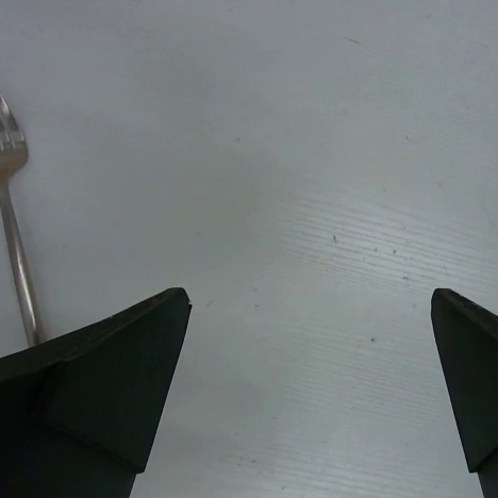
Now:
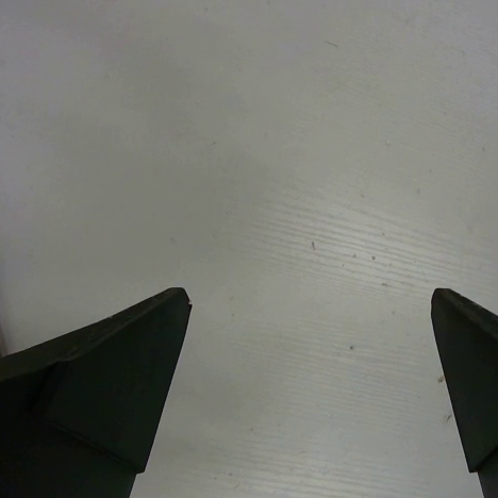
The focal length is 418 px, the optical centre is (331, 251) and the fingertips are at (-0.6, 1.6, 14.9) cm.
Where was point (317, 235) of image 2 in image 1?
[338, 228]
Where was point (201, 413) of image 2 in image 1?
[224, 402]
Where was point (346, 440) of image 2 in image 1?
[367, 431]
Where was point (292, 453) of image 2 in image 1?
[313, 443]
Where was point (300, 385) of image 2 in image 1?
[321, 376]
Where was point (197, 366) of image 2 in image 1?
[219, 357]
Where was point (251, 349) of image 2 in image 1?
[273, 340]
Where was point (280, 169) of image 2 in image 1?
[301, 164]
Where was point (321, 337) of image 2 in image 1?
[343, 330]
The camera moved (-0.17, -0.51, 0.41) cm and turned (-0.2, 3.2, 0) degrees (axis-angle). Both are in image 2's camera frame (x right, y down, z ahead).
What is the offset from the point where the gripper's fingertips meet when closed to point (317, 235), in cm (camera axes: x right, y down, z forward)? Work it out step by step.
Same point in image 1: (338, 228)
Lens distortion: small
Corrected for the turn = (338, 228) rotated by (0.2, -3.2, 0) degrees = (315, 227)
Parallax in y = 227 − 235 = -8 px, too small to triangulate
Depth by eye ≈ 27.7 cm
Right of the camera = (x − centre x) × depth / focal length = (317 − 331) × 27.7 / 418 = -0.9 cm
Down from the camera = (y − centre y) × depth / focal length = (235 − 251) × 27.7 / 418 = -1.1 cm
From the fingertips = (right, down, depth) − fingertips = (-0.9, -1.1, 27.7) − (-0.6, 1.6, 14.9) = (-0.3, -2.7, 12.8) cm
Between the fingers? no
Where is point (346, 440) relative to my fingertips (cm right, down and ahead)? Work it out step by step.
Same point in image 1: (367, 431)
Lens distortion: small
Corrected for the turn = (367, 431) rotated by (0.2, -3.2, 0) degrees = (344, 429)
Parallax in y = 429 − 440 = -11 px
Pixels from centre = 429 − 251 = 178 px
Depth = (focal length × move down − pixels from centre × move ahead) / parallax = (418 × (-0.51) − 178 × 0.41) / (-11) = (-213.18 − 72.98) / (-11) = -286.16 / (-11) = 26.0 cm
Right of the camera = (x − centre x) × depth / focal length = (346 − 331) × 26.0 / 418 = 0.9 cm
Down from the camera = (y − centre y) × depth / focal length = (440 − 251) × 26.0 / 418 = 11.8 cm
From the fingertips = (right, down, depth) − fingertips = (0.9, 11.8, 26.0) − (-0.6, 1.6, 14.9) = (1.5, 10.2, 11.1) cm
Between the fingers? no
